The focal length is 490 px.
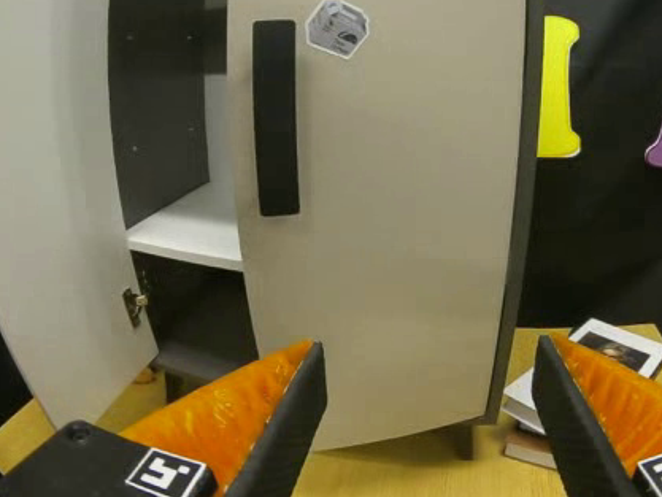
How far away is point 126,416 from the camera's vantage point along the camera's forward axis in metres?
0.667

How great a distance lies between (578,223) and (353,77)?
32.50 inches

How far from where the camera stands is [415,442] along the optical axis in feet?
2.097

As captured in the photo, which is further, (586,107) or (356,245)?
(586,107)

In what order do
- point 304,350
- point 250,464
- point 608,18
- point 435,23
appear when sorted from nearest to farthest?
point 250,464 < point 304,350 < point 435,23 < point 608,18

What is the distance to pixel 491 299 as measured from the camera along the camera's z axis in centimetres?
45.4

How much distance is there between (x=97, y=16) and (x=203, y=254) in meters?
0.347

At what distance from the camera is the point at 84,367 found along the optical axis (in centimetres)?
51.9

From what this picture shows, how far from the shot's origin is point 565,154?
907mm

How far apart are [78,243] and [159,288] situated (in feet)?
0.573

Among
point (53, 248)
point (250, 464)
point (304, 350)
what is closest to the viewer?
point (250, 464)

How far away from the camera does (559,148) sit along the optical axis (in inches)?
35.59

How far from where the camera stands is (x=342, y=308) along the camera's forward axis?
1.377 ft

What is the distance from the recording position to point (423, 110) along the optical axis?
0.359 meters

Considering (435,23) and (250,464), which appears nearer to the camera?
(250,464)

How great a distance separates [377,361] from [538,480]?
333mm

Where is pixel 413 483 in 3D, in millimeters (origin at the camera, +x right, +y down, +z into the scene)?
(90, 363, 559)

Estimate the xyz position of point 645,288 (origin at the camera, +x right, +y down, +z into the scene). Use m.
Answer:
(0.749, 0.138, 0.984)

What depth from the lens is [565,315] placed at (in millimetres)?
1071

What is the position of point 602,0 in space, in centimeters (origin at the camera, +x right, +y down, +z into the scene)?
(54.1, -56.6, 73.7)

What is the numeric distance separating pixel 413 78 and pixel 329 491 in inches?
22.25

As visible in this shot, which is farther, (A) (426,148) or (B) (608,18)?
(B) (608,18)

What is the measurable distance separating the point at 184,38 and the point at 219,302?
46.0 cm
